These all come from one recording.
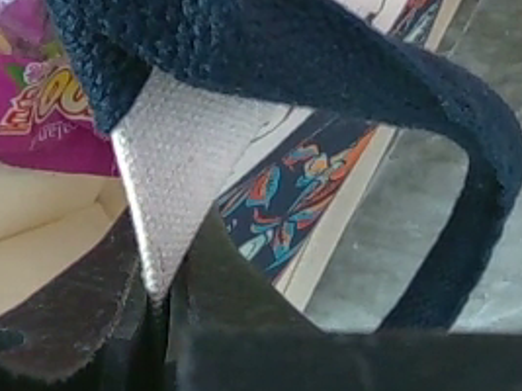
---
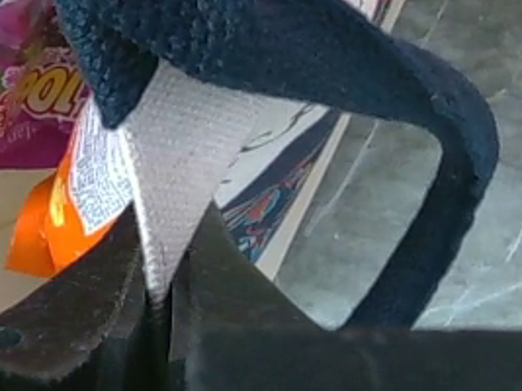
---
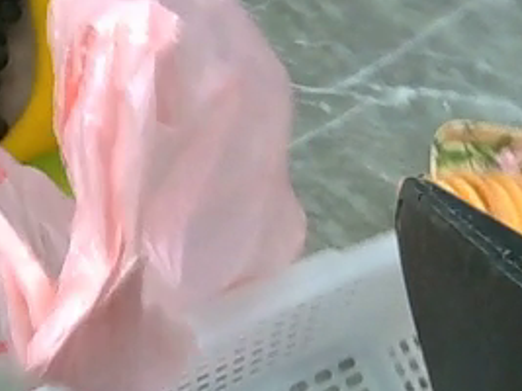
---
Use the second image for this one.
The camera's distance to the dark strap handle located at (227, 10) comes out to 8.6 cm.
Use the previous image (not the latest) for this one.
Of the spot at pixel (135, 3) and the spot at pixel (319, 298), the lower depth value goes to the spot at pixel (135, 3).
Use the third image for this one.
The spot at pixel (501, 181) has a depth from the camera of 46.6 cm.
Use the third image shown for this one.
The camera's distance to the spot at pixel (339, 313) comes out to 40.2 cm.
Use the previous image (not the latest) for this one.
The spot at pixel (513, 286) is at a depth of 34.9 cm.
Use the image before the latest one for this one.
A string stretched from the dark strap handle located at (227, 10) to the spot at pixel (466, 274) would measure 29.1 cm.
